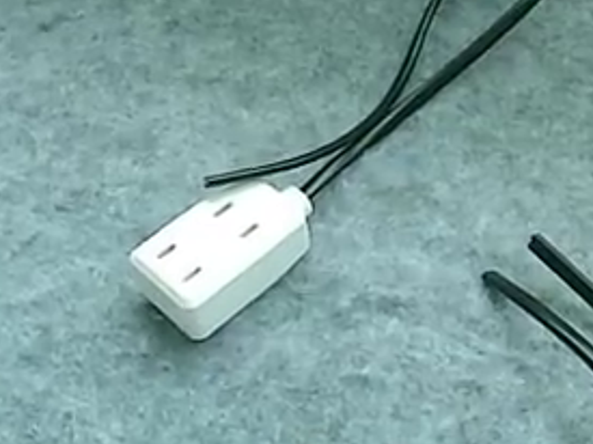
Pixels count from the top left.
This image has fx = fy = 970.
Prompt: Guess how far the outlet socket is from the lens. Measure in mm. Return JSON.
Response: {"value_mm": 288}

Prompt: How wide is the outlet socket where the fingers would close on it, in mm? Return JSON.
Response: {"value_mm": 33}

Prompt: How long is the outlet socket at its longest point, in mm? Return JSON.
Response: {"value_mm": 56}

